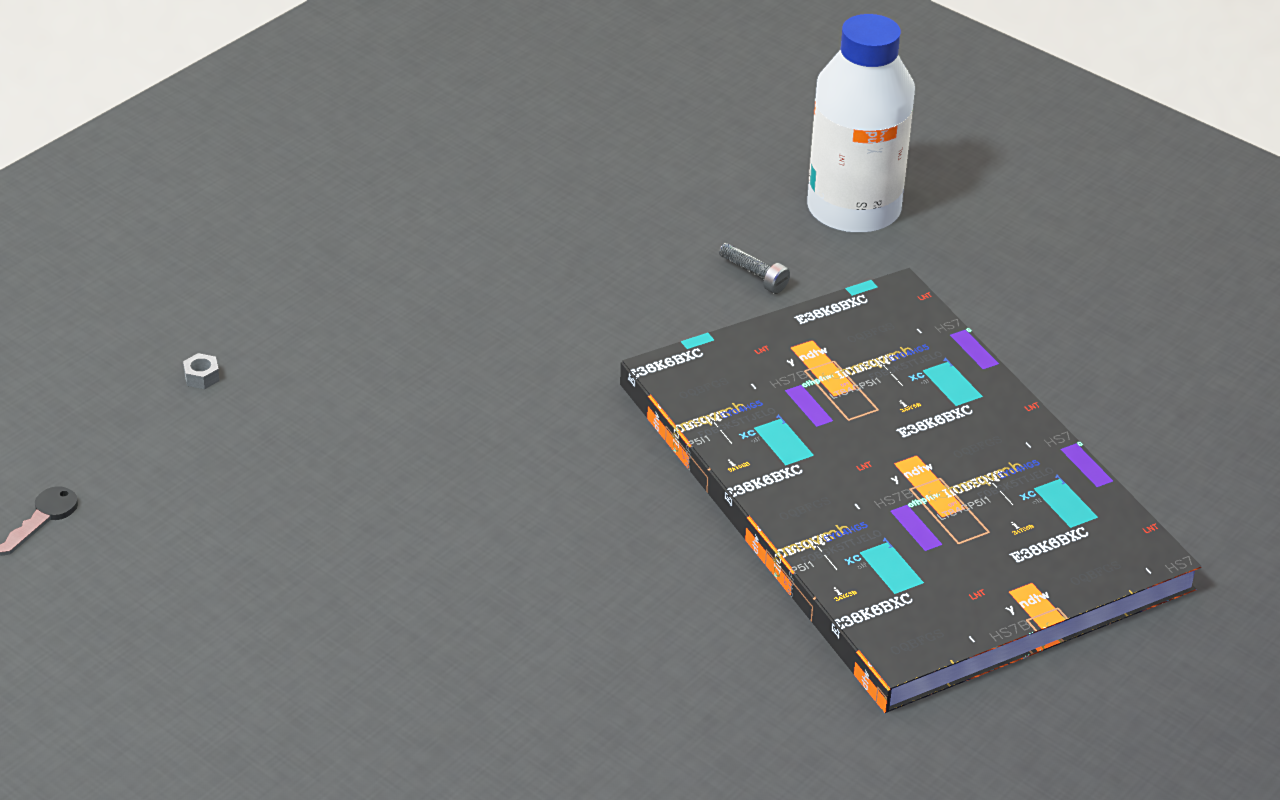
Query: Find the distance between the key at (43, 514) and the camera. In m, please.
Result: 1.24 m
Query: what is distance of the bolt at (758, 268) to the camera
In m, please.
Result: 1.39 m
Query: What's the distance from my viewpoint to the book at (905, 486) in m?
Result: 1.25 m
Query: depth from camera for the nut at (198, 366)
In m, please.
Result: 1.33 m
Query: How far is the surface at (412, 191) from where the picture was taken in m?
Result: 1.45 m
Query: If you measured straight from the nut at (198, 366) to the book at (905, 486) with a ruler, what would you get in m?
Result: 0.36 m
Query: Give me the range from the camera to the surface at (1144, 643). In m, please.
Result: 1.20 m
